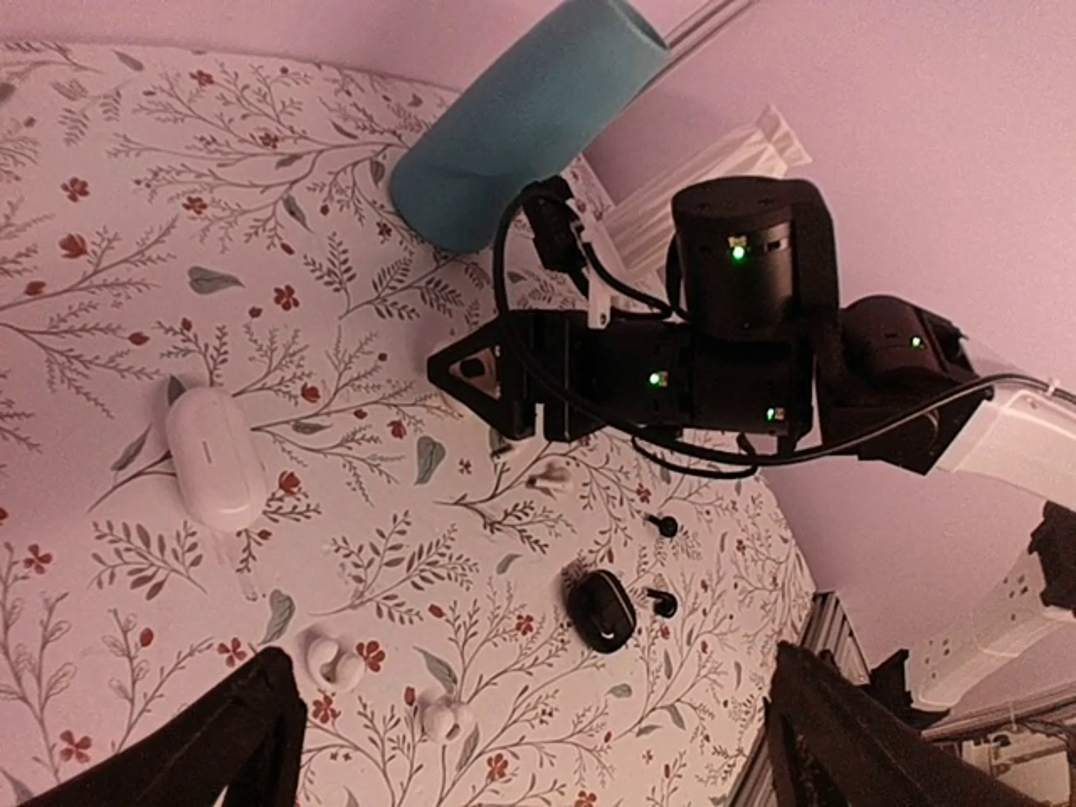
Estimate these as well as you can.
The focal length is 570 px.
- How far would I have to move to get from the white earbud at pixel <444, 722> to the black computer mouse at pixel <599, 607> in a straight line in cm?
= 13.2
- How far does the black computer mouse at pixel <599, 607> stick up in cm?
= 2.4
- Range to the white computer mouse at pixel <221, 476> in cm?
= 21.7
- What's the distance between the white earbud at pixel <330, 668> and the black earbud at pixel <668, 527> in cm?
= 30.1
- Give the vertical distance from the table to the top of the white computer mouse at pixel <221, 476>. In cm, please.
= 2.4
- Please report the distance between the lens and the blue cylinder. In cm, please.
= 32.4
